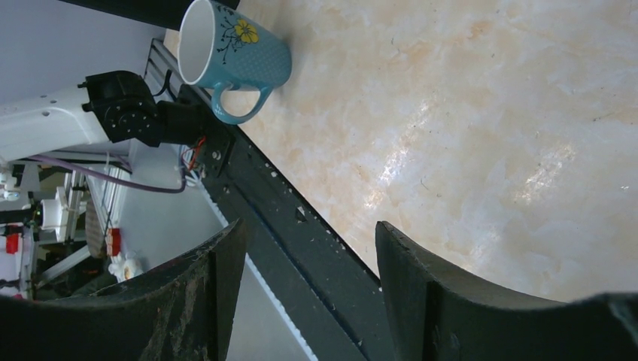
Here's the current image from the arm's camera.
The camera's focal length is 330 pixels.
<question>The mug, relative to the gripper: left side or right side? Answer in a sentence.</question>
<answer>Aligning the TCP with the mug requires a shift to the left.</answer>
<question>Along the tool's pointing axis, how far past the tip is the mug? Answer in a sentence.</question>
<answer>Only counting the approach direction, the mug is forward of the fingertip plane by 8.3 inches.</answer>
